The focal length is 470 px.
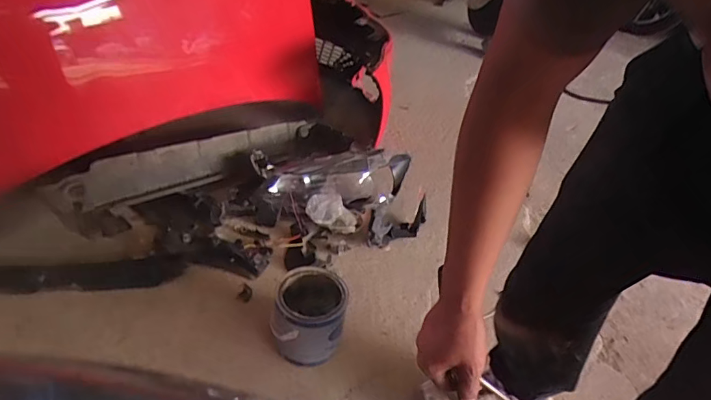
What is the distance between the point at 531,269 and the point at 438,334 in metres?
0.200

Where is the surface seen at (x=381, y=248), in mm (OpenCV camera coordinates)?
(77, 141, 1363)

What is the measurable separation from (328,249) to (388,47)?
2.519 ft

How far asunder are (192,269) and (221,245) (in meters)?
0.095

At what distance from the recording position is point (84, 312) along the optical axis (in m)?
1.073

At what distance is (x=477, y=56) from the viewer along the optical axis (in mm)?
2677

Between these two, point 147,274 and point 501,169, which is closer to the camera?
point 501,169

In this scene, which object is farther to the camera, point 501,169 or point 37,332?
point 37,332

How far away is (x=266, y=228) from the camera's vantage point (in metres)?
1.373

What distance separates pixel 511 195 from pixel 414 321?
31.30 inches

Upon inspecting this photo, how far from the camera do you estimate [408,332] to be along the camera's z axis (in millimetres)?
1151

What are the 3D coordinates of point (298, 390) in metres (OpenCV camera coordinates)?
(-0.120, 0.402, 0.986)

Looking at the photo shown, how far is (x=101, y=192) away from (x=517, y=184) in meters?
1.154

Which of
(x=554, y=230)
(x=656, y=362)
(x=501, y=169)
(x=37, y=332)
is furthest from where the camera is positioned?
(x=656, y=362)

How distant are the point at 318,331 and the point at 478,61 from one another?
2.124 m

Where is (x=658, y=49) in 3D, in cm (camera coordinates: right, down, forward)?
(34.6, -17.2, 53.5)

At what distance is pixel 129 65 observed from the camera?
196.0cm

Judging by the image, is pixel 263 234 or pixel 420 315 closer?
pixel 420 315

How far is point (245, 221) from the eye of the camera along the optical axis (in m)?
1.376

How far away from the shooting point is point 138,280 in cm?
114.4

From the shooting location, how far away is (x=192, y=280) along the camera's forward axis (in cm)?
118.2

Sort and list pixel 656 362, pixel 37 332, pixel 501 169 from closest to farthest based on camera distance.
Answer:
pixel 501 169
pixel 37 332
pixel 656 362

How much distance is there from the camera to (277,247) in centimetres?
128.0
